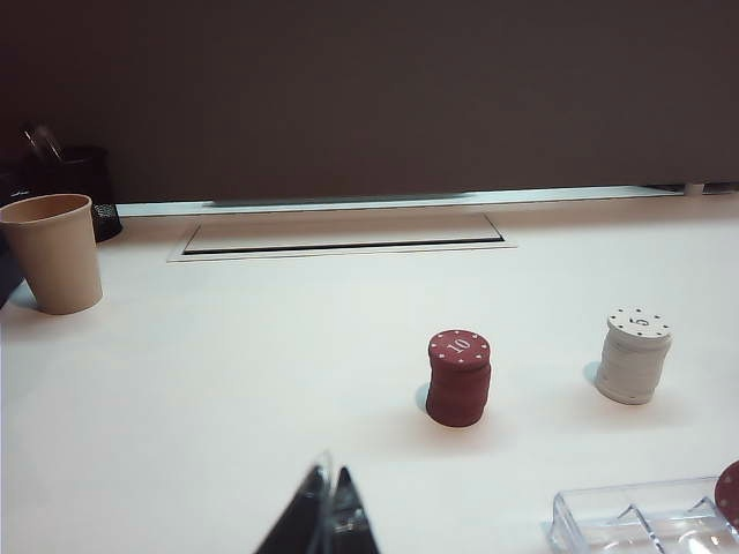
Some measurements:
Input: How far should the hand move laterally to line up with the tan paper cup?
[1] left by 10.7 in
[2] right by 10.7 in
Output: [1] left by 10.7 in
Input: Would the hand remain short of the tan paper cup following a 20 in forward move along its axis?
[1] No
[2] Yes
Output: [1] No
